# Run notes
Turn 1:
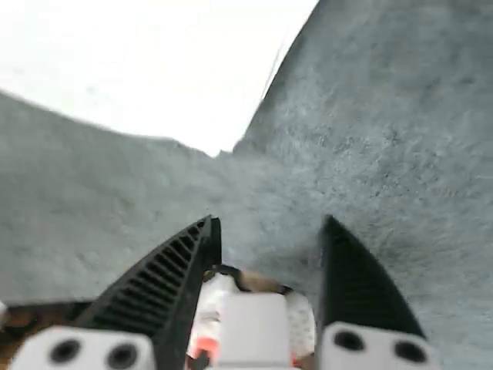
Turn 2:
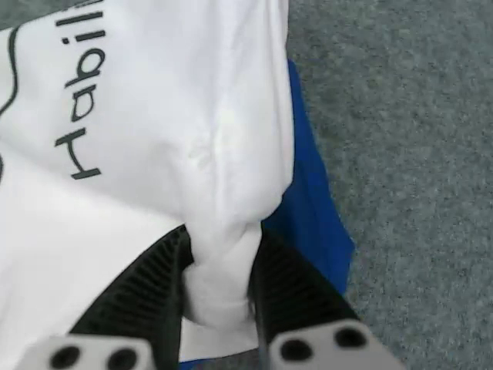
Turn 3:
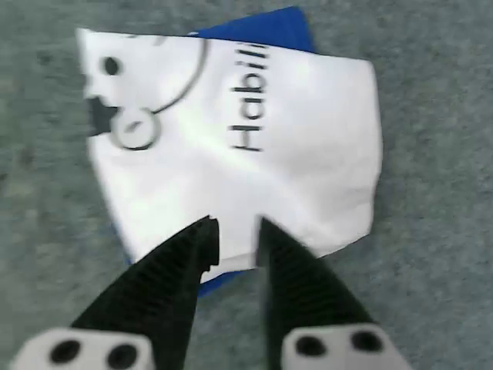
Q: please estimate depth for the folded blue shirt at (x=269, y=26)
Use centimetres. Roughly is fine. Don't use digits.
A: Twenty-four centimetres.
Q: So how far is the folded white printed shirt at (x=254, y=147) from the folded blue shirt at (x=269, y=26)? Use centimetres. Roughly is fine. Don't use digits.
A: Nine centimetres.
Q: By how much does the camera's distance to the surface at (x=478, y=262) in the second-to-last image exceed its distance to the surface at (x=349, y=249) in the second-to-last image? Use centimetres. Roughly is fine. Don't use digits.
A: Five centimetres.
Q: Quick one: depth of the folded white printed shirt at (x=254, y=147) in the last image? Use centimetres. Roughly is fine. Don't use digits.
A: Twenty-two centimetres.
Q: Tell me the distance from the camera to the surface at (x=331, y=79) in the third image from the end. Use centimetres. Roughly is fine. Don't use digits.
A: Sixteen centimetres.
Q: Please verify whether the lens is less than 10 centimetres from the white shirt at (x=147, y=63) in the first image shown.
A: No.
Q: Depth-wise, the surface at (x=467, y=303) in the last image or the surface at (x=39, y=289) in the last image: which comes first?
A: The surface at (x=39, y=289) in the last image.
